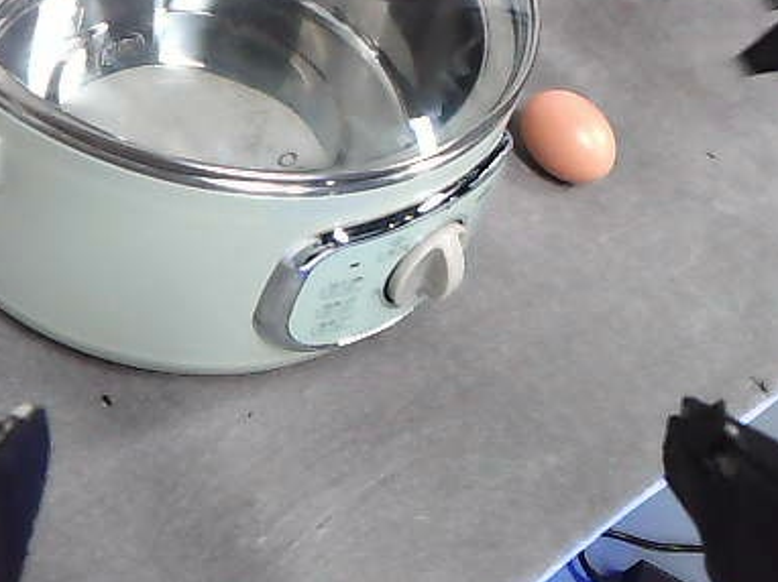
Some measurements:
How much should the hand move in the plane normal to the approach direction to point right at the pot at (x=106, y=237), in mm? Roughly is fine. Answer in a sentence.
You'd move 82mm to the left and 29mm down.
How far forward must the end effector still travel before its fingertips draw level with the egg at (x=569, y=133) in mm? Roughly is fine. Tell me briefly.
376mm forward.
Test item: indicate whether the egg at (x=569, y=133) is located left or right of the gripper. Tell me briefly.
Hmm, right.
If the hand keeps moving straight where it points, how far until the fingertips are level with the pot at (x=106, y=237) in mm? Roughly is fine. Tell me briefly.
The pot at (x=106, y=237): 164mm.
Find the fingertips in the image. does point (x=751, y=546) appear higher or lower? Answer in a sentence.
In the image, point (x=751, y=546) appears lower than the fingertips.
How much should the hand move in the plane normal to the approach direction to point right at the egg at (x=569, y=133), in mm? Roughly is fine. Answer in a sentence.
You'd move 111mm to the right and 46mm down.
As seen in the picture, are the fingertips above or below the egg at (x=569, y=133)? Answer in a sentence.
In the picture, the fingertips are below the egg at (x=569, y=133).
